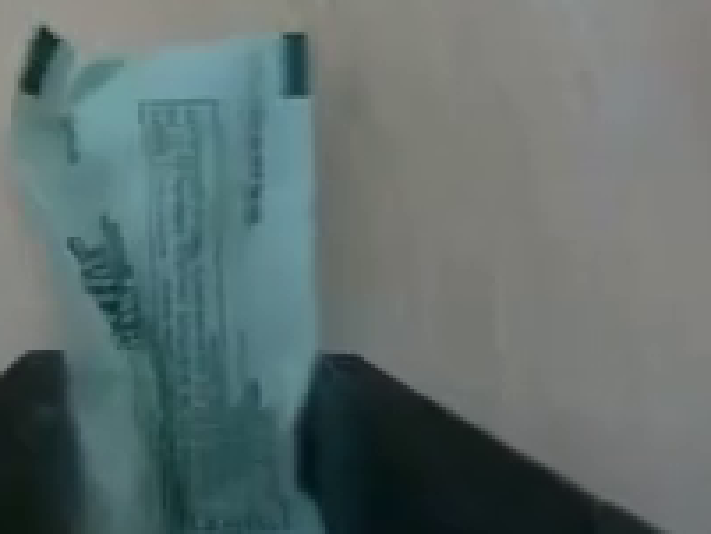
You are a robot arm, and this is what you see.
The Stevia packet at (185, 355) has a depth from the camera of 92 millimeters.
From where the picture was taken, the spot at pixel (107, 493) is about 90 millimeters away.
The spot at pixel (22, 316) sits 98 millimeters from the camera.
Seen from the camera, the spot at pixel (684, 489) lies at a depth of 106 millimeters.
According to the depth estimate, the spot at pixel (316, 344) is 100 millimeters from the camera.
